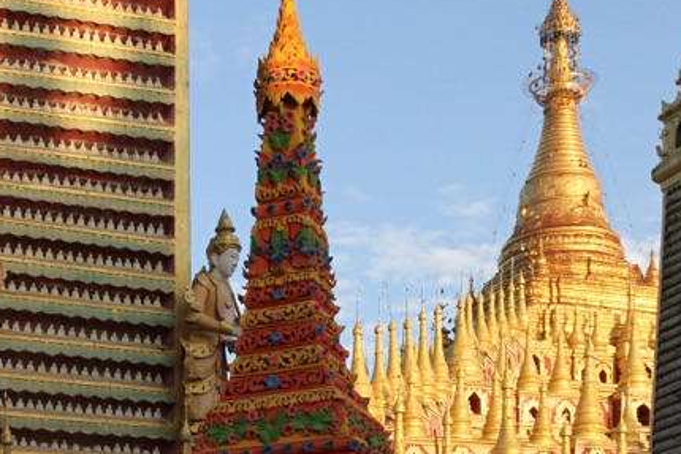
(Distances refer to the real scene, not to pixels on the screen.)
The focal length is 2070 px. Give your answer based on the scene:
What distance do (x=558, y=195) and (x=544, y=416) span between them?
59.4 ft

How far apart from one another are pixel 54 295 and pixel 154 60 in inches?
134

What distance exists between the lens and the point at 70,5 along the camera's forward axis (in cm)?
2651

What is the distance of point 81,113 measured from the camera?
86.4 feet

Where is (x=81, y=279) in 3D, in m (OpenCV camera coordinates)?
(-3.22, 0.65, 25.85)

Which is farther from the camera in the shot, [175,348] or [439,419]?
[439,419]

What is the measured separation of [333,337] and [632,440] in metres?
39.9

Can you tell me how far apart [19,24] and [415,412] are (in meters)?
27.2

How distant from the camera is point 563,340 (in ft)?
186

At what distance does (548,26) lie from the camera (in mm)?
73755

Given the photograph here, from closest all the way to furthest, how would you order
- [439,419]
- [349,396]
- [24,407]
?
[349,396]
[24,407]
[439,419]

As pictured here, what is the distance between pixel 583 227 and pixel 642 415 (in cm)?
1246

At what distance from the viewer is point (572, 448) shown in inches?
1990

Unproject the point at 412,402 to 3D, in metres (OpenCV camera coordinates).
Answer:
(1.82, 4.43, 52.14)

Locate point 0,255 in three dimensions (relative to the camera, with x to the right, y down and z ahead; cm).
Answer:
(-416, 35, 2545)

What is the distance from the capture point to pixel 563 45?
7287 centimetres

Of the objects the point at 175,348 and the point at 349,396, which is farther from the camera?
the point at 175,348

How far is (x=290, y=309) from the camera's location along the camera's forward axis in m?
12.8

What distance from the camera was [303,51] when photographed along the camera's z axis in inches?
528

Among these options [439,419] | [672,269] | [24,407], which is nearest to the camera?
[24,407]

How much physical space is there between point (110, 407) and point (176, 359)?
111 cm

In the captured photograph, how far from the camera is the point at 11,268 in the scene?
25.5 meters
